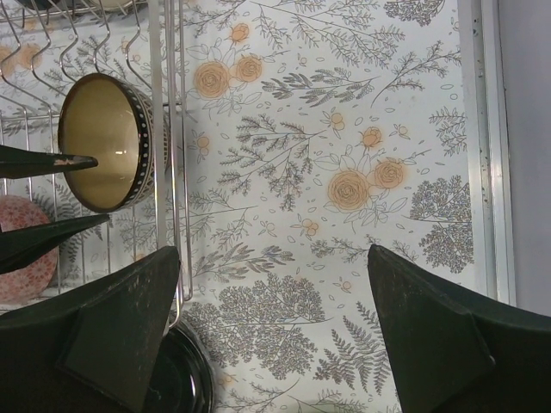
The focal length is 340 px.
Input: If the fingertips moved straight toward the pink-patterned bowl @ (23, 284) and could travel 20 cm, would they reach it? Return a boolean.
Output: False
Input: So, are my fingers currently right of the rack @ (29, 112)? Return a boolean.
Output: True
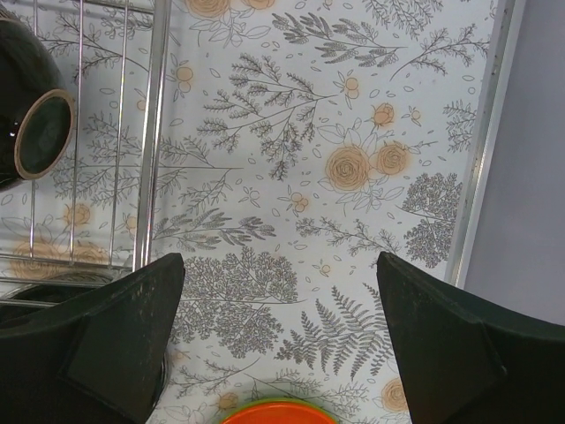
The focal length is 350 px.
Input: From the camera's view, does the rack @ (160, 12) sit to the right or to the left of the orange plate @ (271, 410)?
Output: Left.
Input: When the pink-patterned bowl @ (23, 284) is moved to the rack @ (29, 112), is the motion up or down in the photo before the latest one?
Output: Up.
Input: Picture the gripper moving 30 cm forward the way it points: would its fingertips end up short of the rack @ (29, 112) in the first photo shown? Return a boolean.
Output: False
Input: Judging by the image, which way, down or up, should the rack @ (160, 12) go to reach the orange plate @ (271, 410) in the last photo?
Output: Down.
